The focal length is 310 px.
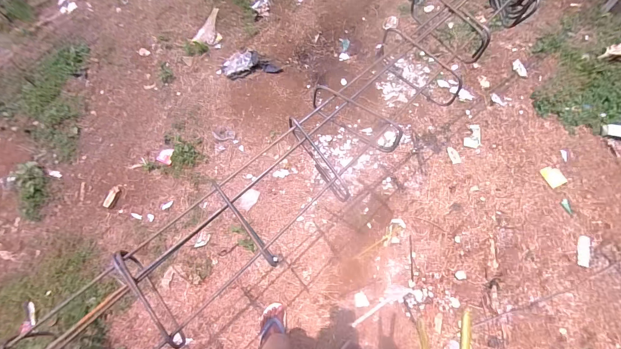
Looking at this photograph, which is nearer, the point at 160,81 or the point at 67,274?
the point at 67,274

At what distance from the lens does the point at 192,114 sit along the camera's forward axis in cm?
151.8

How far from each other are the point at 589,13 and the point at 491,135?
1105 mm

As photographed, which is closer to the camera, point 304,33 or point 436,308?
point 436,308

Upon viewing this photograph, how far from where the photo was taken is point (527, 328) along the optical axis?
1167 mm

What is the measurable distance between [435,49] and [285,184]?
1.057m

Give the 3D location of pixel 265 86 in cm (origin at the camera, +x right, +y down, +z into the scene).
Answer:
(-22.3, -44.0, 152.8)

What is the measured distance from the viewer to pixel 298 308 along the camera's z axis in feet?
4.087

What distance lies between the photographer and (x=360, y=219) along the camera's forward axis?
132.5cm

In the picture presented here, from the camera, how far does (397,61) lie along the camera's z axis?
1529 mm

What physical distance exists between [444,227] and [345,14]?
1224 millimetres

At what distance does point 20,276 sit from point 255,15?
1.685 m

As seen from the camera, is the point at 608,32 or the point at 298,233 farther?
the point at 608,32

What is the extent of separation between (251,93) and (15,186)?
1144 millimetres

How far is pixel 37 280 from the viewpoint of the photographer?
1.312 metres

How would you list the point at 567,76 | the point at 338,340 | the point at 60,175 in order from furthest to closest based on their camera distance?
the point at 567,76 → the point at 60,175 → the point at 338,340

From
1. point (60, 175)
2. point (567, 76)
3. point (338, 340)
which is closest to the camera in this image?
point (338, 340)

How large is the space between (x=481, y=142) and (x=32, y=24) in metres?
2.478

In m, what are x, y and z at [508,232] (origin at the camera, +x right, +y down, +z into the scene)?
(0.829, 0.246, 1.285)

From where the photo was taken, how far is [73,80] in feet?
5.271

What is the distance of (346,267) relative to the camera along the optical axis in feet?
4.228

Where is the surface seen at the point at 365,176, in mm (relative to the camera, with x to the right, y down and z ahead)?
(243, 9, 1361)

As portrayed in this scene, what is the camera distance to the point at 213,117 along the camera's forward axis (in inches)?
59.37
